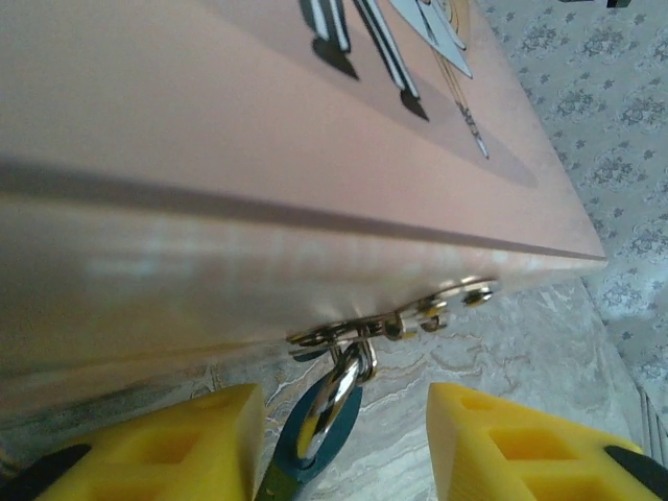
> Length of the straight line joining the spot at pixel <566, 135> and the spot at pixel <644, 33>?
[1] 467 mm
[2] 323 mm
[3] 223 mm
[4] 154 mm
[4]
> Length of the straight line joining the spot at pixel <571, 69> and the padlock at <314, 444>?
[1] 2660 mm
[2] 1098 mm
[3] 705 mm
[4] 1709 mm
[3]
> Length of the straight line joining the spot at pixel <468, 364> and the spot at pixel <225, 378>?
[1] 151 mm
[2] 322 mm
[1]
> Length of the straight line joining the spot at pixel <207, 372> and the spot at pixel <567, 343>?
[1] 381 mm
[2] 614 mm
[1]
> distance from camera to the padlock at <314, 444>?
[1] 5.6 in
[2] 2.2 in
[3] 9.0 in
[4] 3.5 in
[4]
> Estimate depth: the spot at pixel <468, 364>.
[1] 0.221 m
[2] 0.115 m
[1]
